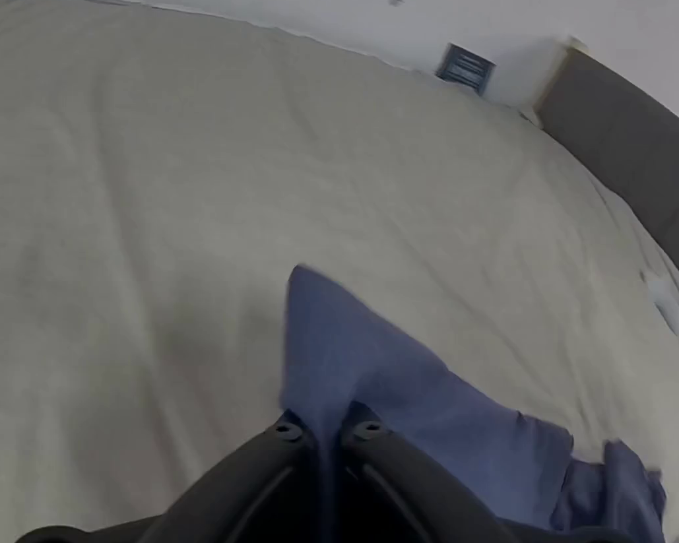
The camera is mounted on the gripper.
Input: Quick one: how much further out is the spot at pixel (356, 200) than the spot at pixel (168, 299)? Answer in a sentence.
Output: Compared with the spot at pixel (168, 299), the spot at pixel (356, 200) is farther from the lens by 6.0 in.
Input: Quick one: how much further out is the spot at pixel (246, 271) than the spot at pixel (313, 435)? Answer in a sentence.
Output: Compared with the spot at pixel (313, 435), the spot at pixel (246, 271) is farther from the lens by 7.1 in.
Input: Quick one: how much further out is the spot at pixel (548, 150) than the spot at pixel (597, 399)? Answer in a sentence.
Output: Compared with the spot at pixel (597, 399), the spot at pixel (548, 150) is farther from the lens by 20.3 in.
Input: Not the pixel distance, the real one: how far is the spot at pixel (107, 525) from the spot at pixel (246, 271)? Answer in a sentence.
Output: Between the spot at pixel (107, 525) and the spot at pixel (246, 271), the distance is 7.7 in.
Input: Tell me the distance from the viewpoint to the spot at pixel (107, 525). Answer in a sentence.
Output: The distance between the lens and the spot at pixel (107, 525) is 5.4 in.
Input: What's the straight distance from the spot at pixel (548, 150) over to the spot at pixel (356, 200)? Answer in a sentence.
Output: A string stretched from the spot at pixel (548, 150) to the spot at pixel (356, 200) would measure 29.4 in.
